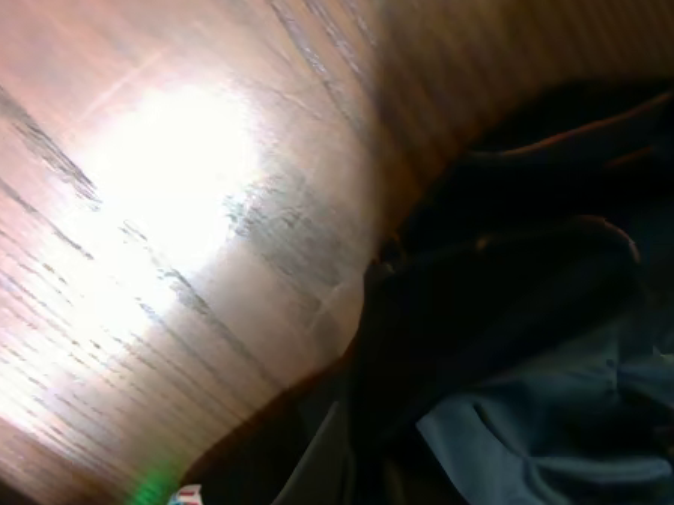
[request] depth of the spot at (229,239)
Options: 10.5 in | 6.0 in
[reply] 6.0 in
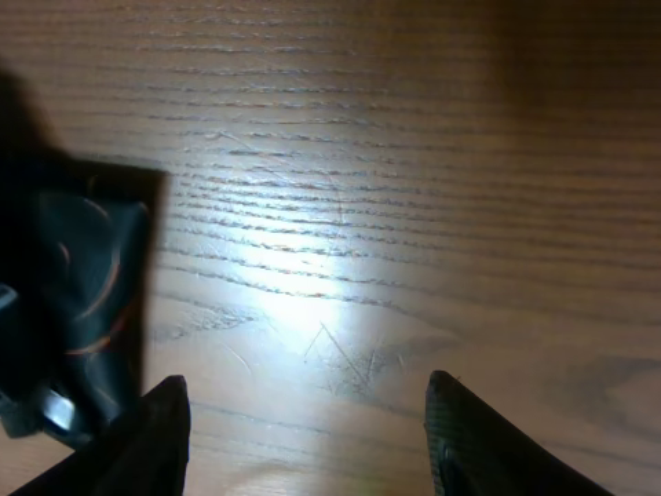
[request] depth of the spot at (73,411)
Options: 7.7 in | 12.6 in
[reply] 7.7 in
